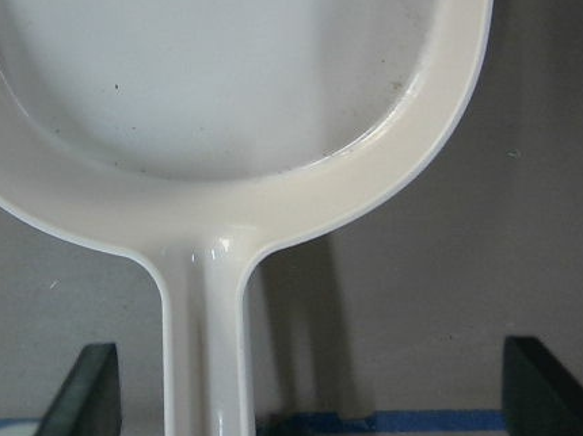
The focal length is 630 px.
What is the fingertip distance to the cream dustpan @ (194, 46)? Reply in plain English.
The gap is 5.9 inches.
